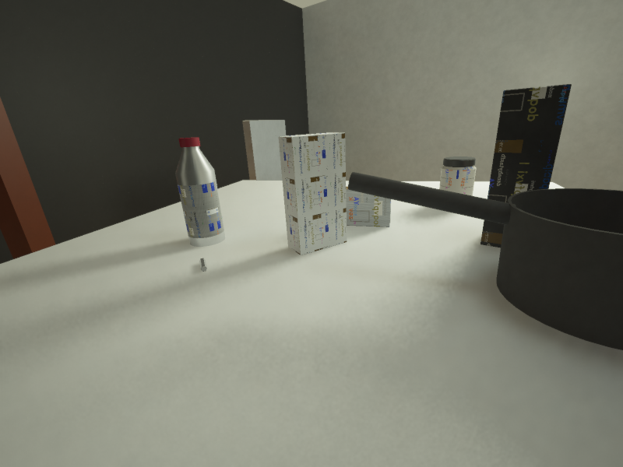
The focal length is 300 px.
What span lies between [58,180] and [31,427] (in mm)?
2510

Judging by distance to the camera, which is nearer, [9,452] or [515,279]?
[9,452]

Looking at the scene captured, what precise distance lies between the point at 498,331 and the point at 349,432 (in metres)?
0.167

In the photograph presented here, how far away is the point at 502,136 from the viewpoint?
1.270 feet

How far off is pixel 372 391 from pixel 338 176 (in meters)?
0.299

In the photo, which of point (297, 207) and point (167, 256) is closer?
point (297, 207)

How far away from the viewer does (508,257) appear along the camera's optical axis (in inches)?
11.87

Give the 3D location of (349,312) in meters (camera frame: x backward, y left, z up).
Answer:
(-0.303, -0.038, -0.080)

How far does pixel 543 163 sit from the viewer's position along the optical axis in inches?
14.60

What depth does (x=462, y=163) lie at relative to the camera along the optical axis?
0.592 meters

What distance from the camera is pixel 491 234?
1.413 ft

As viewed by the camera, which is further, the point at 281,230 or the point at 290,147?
the point at 281,230

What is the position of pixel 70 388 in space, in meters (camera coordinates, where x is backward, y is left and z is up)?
(-0.231, 0.186, -0.120)

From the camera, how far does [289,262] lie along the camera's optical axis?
1.383 feet

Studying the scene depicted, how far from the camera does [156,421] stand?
0.200 meters

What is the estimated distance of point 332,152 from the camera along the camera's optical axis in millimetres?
422

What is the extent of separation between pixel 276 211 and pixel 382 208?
0.257m
